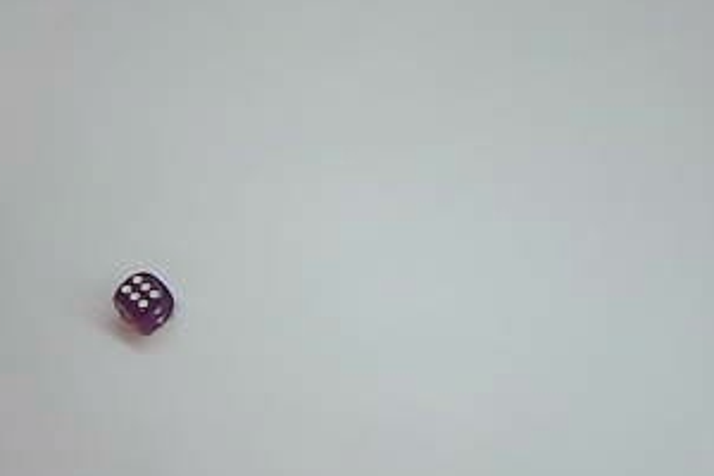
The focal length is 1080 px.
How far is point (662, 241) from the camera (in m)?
0.323
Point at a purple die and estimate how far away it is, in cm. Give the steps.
Pixel: (146, 298)
Edges: (122, 279), (166, 323)
Size in the image = √((166 − 122)² + (323 − 279)²) = 62 px
Real size ≈ 1.7 cm
Depth = focal length × real size / size in the image = 1080 × 1.7 / 62 = 29.6 cm
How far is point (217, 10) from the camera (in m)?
0.363
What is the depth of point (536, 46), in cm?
36.2
